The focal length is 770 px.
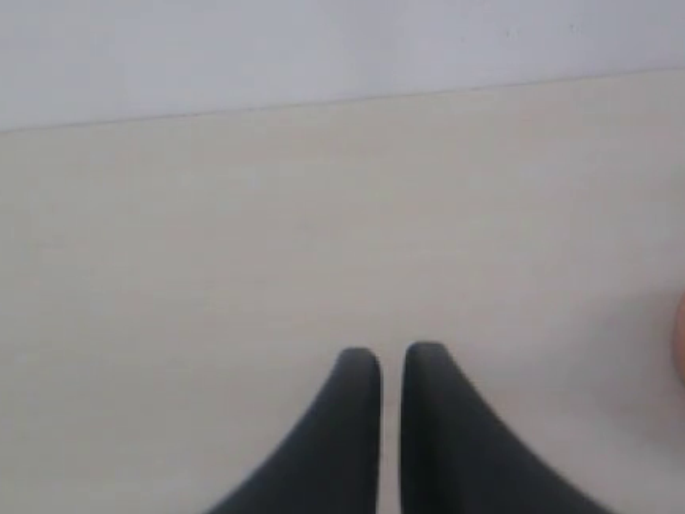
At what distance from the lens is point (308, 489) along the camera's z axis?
0.248 ft

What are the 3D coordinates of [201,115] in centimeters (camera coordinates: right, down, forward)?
(-12.2, -12.3, 68.1)

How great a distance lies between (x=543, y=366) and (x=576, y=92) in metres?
0.331

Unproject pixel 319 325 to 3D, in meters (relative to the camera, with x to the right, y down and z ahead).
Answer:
(-0.012, 0.037, 0.419)

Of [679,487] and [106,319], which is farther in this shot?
[106,319]

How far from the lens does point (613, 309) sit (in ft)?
1.302

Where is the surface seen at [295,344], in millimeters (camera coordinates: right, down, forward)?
(-24, 46, 408)

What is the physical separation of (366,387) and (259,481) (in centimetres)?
3.1

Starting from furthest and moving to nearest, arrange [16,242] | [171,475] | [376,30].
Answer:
[376,30] > [16,242] > [171,475]

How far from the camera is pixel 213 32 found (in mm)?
639

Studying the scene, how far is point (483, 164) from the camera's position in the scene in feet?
1.783

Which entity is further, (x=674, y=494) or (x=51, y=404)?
(x=51, y=404)

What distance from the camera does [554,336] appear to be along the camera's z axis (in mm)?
386

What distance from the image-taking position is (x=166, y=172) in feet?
1.955

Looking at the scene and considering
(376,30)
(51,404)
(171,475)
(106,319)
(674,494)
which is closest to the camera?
(674,494)

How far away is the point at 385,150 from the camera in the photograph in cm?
58.2

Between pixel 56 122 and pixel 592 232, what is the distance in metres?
0.476

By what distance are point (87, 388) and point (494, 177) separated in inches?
11.38

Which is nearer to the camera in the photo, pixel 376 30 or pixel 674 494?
pixel 674 494

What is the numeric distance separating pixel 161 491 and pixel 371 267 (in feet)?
0.577

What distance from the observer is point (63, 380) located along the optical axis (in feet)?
1.350

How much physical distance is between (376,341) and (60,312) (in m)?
0.189

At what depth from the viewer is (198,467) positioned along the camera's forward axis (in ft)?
1.146
